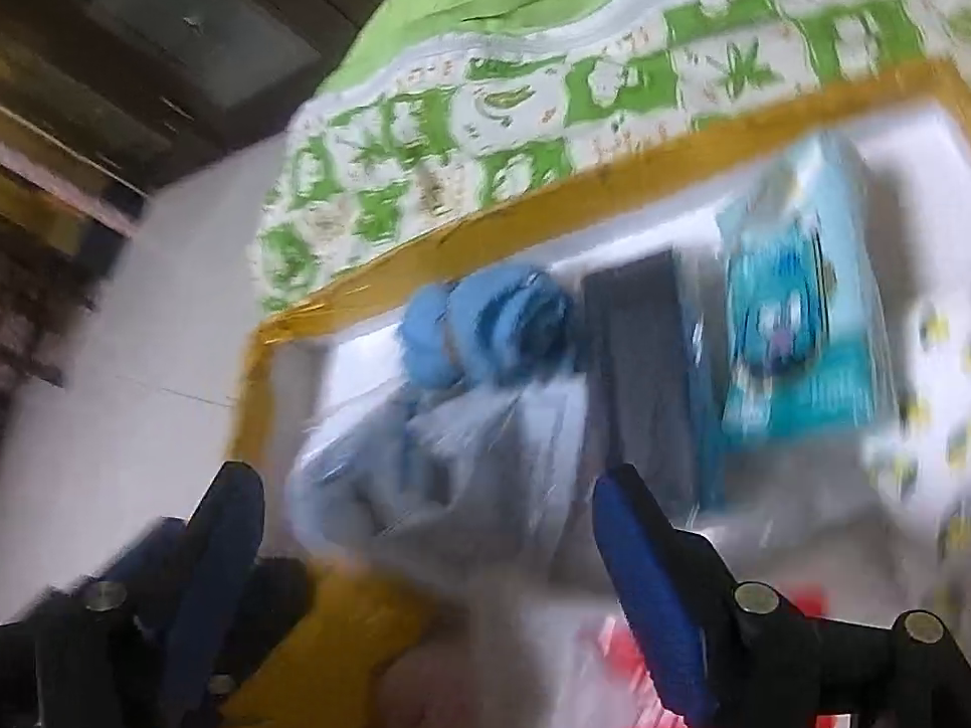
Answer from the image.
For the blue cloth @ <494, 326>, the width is 4 centimetres.
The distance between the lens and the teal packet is 12 centimetres.
